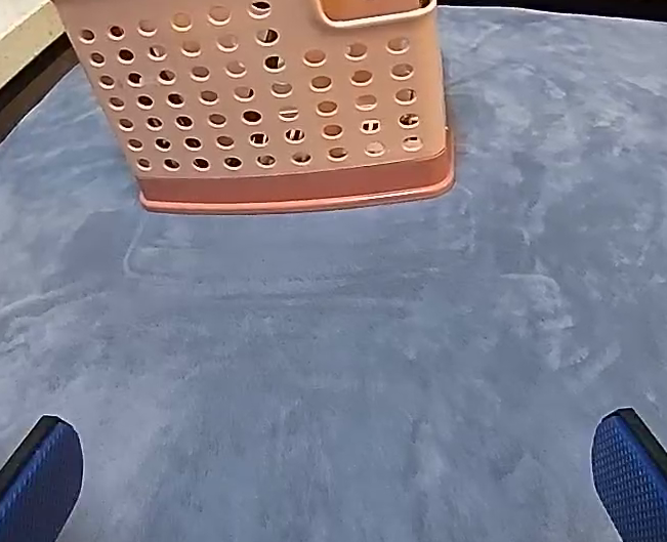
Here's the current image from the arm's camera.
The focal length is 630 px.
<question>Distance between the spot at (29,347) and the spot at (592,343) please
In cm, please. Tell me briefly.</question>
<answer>The spot at (29,347) and the spot at (592,343) sit about 27.6 cm from each other.</answer>
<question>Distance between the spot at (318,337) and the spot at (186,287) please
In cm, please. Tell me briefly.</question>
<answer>The spot at (318,337) and the spot at (186,287) sit about 7.9 cm from each other.</answer>
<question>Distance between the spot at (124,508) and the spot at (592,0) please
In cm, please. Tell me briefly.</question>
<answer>The spot at (124,508) and the spot at (592,0) sit about 66.0 cm from each other.</answer>
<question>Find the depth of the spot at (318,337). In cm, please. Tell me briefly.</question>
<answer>The estimated depth of the spot at (318,337) from the camera is 28.3 cm.</answer>
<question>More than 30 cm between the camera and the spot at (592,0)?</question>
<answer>Yep.</answer>
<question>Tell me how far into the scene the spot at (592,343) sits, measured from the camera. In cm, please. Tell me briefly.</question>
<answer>From the viewpoint of this photo, the spot at (592,343) is 25.1 cm away.</answer>
